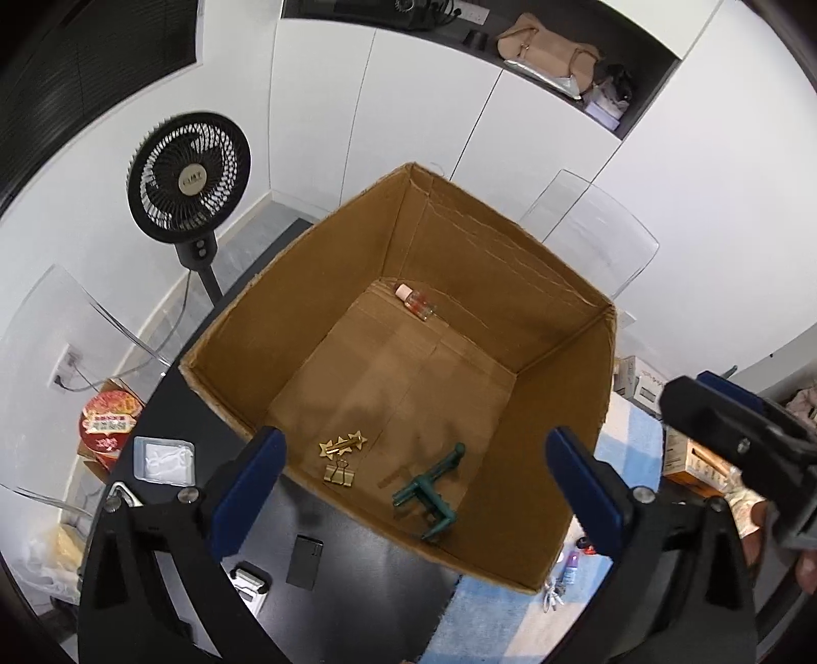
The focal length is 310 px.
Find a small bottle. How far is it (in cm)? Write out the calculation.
Location: (415, 303)
Edges: (398, 284), (428, 317)
Span in the image = √((428 - 398)² + (317 - 284)²) = 45 px
True span ≈ 6.3 cm
Distance = focal length × true span / span in the image = 310 × 6.3 / 45 = 43.4 cm
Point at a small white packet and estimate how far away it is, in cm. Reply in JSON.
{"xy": [164, 460], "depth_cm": 27.1}
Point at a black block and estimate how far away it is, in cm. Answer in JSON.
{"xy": [305, 562], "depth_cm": 27.2}
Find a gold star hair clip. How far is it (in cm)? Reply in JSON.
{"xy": [343, 443], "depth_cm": 33.9}
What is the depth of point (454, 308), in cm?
43.3
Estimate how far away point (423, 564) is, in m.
0.309
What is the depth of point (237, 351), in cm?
20.7
